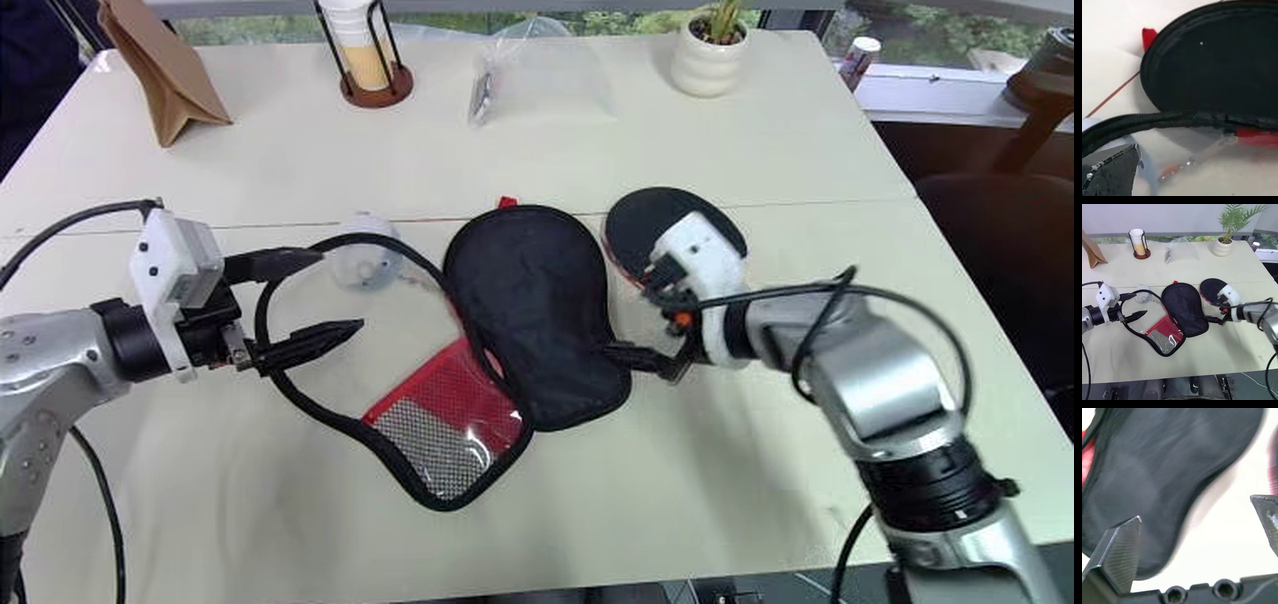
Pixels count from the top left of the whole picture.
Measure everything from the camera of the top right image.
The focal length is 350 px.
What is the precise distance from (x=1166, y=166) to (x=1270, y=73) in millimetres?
109

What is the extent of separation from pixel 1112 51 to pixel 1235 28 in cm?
11.2

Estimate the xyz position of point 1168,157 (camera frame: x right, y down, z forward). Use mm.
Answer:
(-7, 39, 231)

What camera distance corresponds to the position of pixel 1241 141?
0.213 meters

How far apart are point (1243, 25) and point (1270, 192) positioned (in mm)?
170

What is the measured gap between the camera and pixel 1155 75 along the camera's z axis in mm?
283

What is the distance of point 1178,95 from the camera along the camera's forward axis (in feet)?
0.867

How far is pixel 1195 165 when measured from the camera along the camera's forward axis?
0.734 feet

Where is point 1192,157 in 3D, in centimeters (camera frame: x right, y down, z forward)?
(0.8, 3.9, 22.8)

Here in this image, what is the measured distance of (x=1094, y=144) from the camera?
17.3 centimetres

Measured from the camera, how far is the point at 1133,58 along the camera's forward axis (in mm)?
315

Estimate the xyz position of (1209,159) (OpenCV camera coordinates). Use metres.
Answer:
(0.019, 0.040, 0.225)

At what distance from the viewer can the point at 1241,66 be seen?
10.93 inches

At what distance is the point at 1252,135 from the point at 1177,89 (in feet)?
0.268

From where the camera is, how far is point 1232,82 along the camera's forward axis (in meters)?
0.265

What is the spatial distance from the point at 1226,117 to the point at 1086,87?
0.137 m

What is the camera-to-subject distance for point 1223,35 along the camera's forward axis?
1.023 feet
